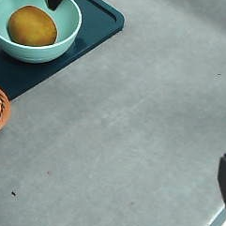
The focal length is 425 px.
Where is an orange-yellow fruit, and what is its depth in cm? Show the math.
Location: (33, 26)
Endpoints: (7, 26), (55, 26)
Size in pixels = 55 − 7 = 48 px
Physical size ≈ 6.4 cm
Depth = focal length × physical size ÷ size in pixels = 425 × 6.4 ÷ 48 = 56.7 cm
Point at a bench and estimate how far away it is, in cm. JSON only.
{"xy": [206, 9], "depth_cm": 68.3}
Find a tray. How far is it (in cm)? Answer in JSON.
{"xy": [99, 13], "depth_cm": 65.0}
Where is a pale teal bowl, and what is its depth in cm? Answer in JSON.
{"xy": [66, 33], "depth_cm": 57.6}
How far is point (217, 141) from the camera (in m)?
0.502
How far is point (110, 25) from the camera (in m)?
0.632
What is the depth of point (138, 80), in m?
0.563
